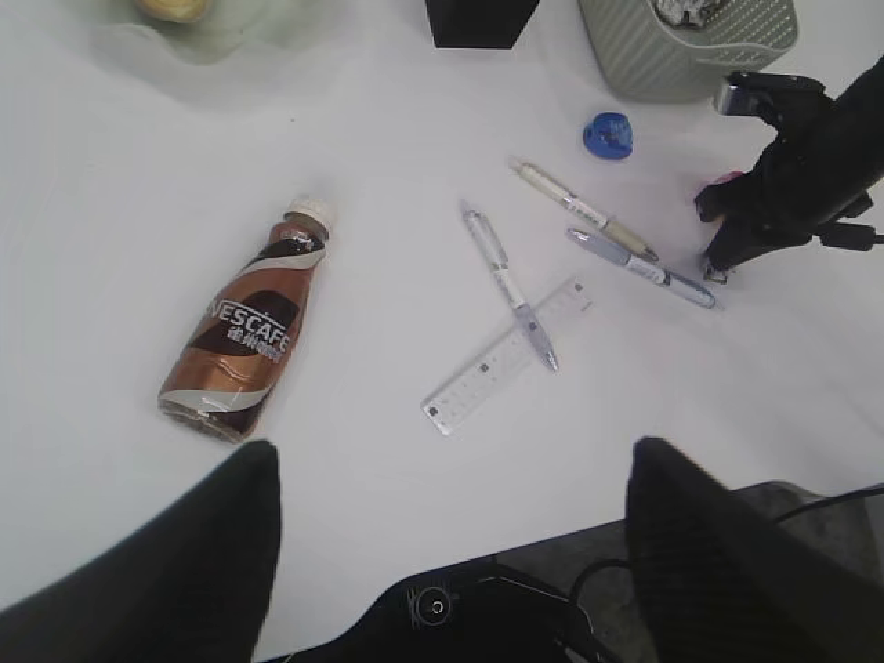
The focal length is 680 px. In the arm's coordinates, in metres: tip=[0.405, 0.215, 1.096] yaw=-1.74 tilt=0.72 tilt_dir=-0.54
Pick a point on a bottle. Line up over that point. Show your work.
Bottle: pixel (218, 386)
Where the gripper would land: (282, 507)
Error right in the image ≈ -0.045 m
Error up in the image ≈ 0.064 m
Image right, in the arm's axes = (cos(yaw), sin(yaw)) = (cos(-1.74), sin(-1.74)) = (-0.168, -0.986)
Image up, in the arm's axes = (-sin(yaw), cos(yaw)) = (0.986, -0.168)
Move = error right × image right + error up × image up = -0.045 × (-0.168, -0.986) + 0.064 × (0.986, -0.168) = (0.071, 0.034) m
New position = tip + move = (0.405, 0.215) + (0.071, 0.034) = (0.476, 0.249) m
Length of the move = √(0.071² + 0.034²) = 0.079 m
Lined up before the move (within 0.02 m)? 0.079 ≥ 0.02, so no
